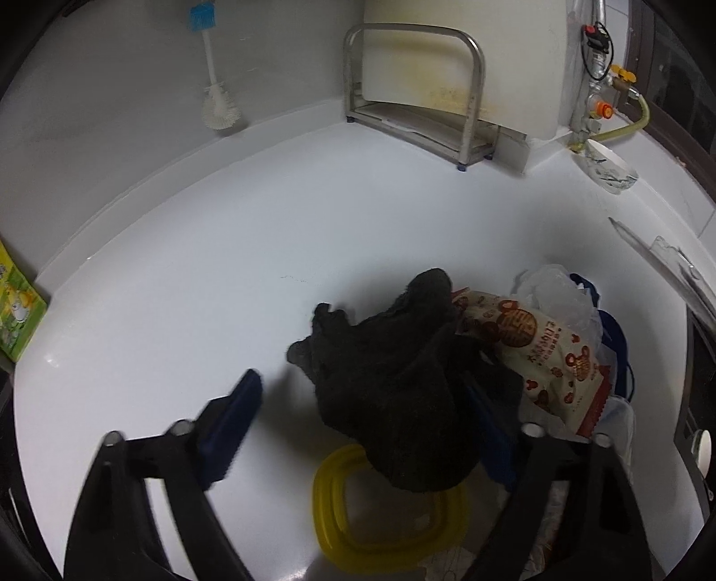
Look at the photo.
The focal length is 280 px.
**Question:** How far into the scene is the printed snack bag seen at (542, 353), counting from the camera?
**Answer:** 105 mm

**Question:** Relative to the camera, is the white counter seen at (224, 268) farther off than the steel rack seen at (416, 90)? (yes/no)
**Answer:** no

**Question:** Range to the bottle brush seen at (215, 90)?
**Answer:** 218 mm

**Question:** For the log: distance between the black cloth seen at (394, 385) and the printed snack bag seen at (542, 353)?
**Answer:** 71 mm

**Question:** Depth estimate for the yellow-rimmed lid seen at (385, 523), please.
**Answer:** 105 mm

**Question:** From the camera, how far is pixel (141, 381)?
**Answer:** 146 mm

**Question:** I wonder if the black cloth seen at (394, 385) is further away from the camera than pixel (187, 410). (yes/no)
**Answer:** no

